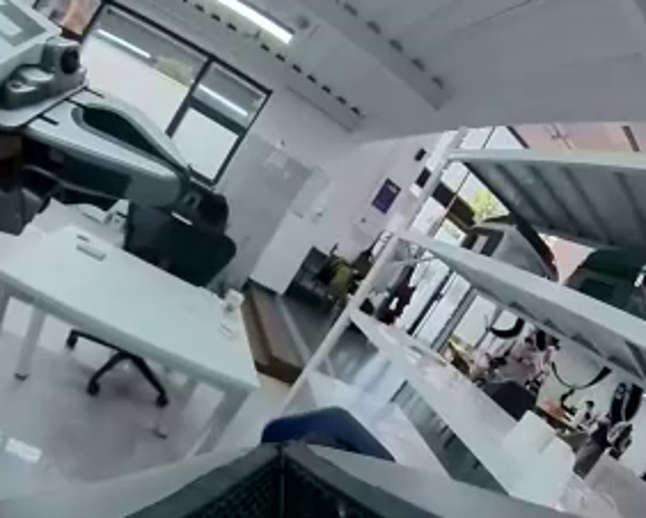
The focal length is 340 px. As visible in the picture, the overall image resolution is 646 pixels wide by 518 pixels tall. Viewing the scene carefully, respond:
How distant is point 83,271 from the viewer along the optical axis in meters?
0.95

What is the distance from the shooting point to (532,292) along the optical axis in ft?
2.93

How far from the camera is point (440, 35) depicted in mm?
2291

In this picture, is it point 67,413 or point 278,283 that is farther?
point 278,283

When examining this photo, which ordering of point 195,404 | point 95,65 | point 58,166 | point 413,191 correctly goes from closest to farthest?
point 58,166 → point 195,404 → point 95,65 → point 413,191

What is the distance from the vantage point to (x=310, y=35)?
10.873ft

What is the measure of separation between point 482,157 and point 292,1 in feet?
7.02

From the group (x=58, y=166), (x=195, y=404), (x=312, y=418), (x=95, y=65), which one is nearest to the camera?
(x=58, y=166)

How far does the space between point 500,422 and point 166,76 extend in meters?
5.15

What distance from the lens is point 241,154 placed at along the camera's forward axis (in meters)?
4.12

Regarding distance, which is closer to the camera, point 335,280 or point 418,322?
point 335,280

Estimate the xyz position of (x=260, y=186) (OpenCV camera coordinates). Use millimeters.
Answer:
(-777, -912, 4257)

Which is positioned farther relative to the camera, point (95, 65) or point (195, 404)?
point (95, 65)

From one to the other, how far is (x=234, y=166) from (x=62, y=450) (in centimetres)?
363.3

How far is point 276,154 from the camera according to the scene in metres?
4.23

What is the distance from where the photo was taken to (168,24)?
394.3cm

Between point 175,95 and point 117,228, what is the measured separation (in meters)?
2.01

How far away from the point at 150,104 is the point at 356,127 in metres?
2.88

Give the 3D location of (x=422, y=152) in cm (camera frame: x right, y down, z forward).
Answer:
(153.8, -163.0, 521.2)

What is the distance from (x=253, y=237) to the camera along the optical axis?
14.368ft

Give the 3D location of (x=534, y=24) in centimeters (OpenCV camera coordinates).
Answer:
(125.0, -135.3, 167.9)

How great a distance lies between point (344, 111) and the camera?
183.88 inches

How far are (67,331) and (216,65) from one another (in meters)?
4.08
